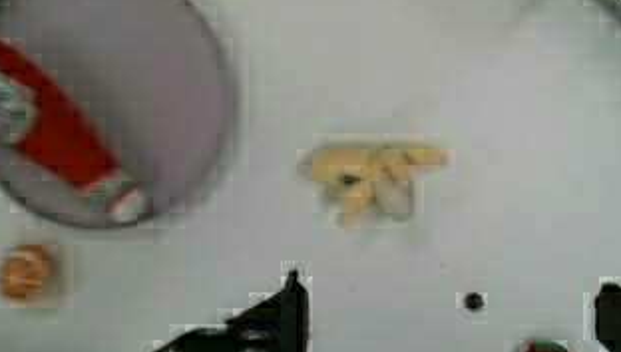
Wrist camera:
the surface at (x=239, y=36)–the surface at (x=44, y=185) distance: 22.8 cm.
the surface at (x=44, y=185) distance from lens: 57.4 cm.
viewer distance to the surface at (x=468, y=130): 59.3 cm.
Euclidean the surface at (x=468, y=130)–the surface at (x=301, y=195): 17.4 cm.
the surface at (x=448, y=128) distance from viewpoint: 59.3 cm.
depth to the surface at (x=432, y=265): 58.3 cm.
